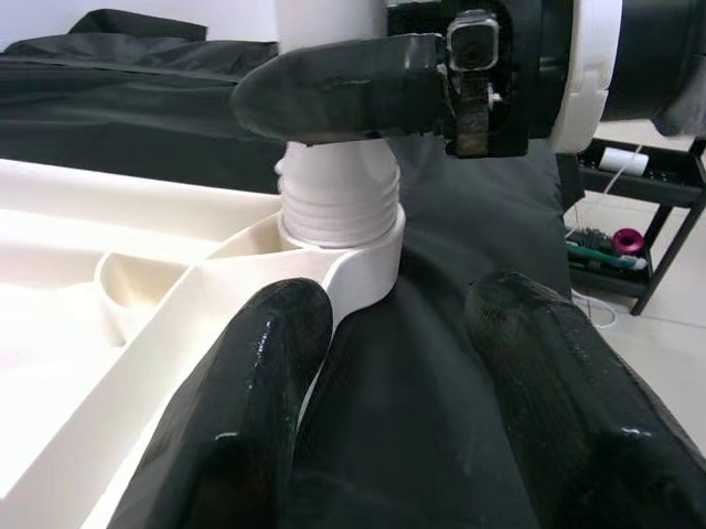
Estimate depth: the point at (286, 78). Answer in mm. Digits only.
121
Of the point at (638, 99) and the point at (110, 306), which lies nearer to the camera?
point at (638, 99)
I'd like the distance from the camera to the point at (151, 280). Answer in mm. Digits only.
184
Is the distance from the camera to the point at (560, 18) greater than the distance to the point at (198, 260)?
No.
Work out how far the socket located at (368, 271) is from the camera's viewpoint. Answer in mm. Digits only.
194
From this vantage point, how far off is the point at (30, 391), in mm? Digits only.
159
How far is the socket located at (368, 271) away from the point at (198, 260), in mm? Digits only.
71
